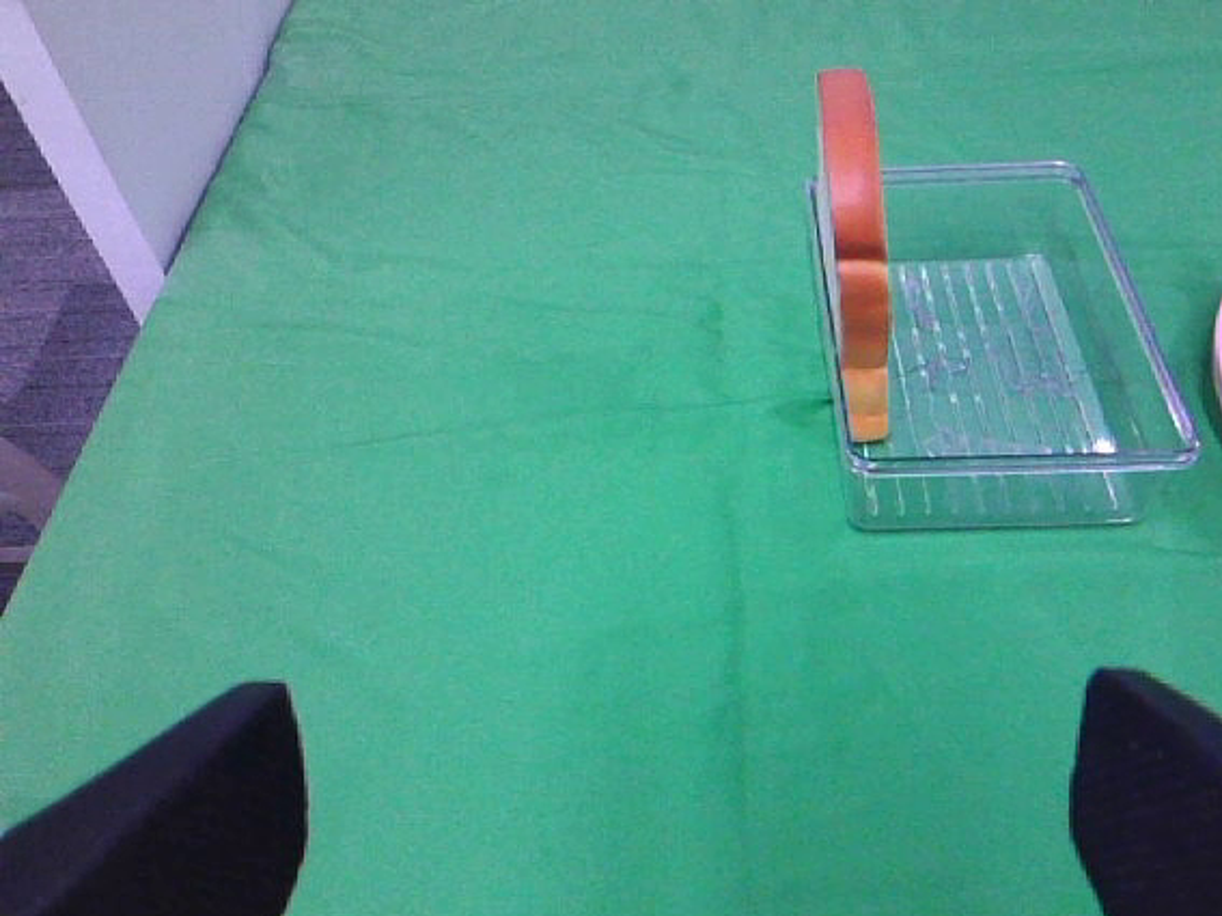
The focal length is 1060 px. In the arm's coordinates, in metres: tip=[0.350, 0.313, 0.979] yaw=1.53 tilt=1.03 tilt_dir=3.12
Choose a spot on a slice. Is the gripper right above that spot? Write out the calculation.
Slice: pixel (850, 151)
Going straight down, the gripper lands: below the image
Gap right in the image ~ 0.061 m
Gap up in the image ~ 0.290 m
Image right, in the arm's axes = (cos(yaw), sin(yaw)) = (cos(1.53), sin(1.53)) = (0.041, 0.999)
Image up, in the arm's axes = (-sin(yaw), cos(yaw)) = (-0.999, 0.041)
Move = gap right * image right + gap up * image up = 0.061 * (0.041, 0.999) + 0.290 * (-0.999, 0.041) = (-0.287, 0.073) m
Goal = tip + move = (0.350, 0.313) + (-0.287, 0.073) = (0.063, 0.386) m
Distance to move = sqrt((-0.287)**2 + 0.073**2) = 0.296 m
Lined up (within 0.02 m)? 0.296 >= 0.02, so no
